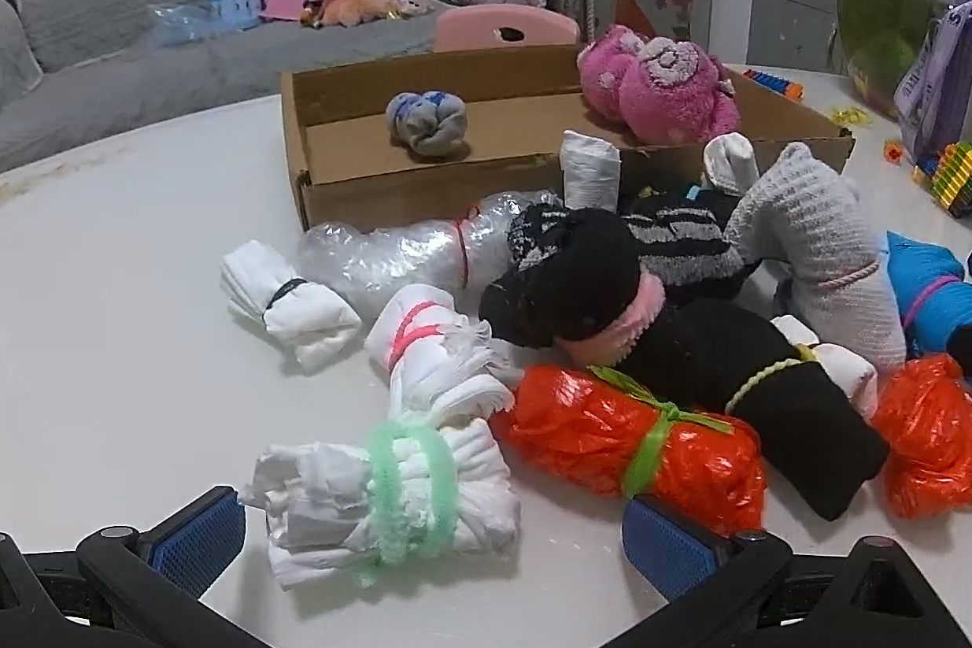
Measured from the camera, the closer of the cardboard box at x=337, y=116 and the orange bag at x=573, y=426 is the orange bag.
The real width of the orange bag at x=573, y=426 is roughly 27 millimetres.
